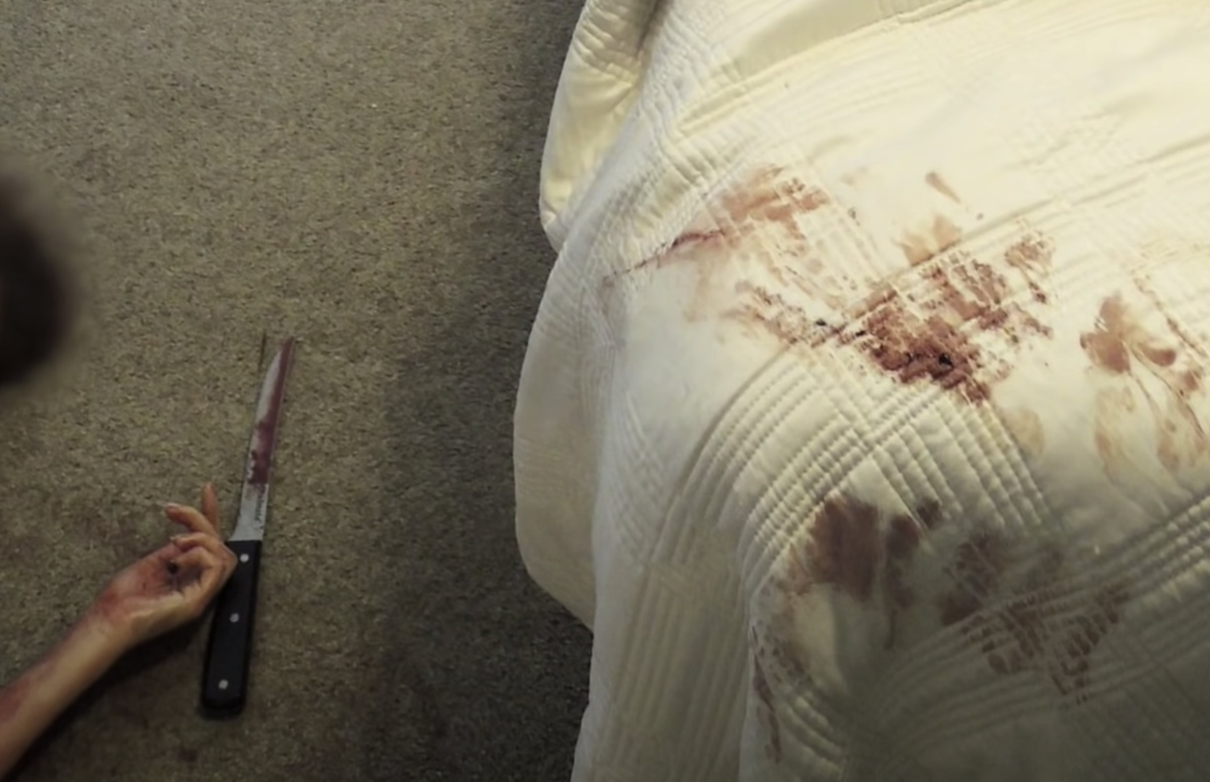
(1) So how long's the black knife handle at <231, 636>? (in metres)
Solution: 0.12
(2) How much jaw opening does the black knife handle at <231, 636> require? (in metres)
Solution: 0.03
(3) How far away from the viewer does the black knife handle at <231, 636> sit? (in metres)
Solution: 1.33
